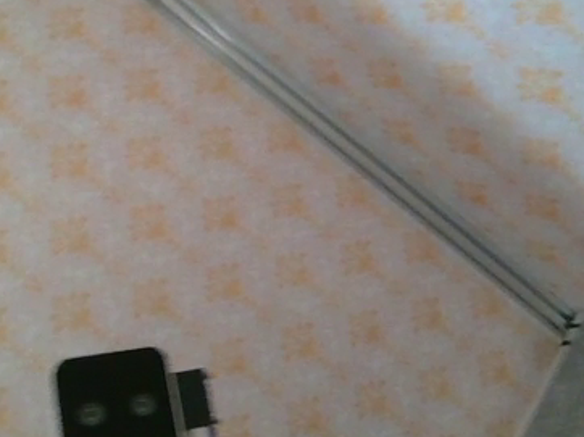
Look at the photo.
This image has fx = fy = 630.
the spot at pixel 158,399 depth estimate: 22.4 cm
the spot at pixel 4,212 depth estimate: 75.7 cm
the spot at pixel 176,284 depth estimate: 78.8 cm
